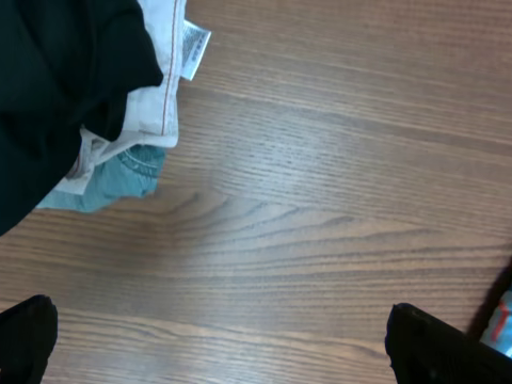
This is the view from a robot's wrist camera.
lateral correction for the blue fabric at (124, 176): left
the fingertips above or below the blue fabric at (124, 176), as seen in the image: below
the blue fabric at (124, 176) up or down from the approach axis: down
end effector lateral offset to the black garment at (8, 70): left 0.10m
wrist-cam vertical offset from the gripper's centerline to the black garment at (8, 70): up 0.05m
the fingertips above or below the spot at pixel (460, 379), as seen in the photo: above
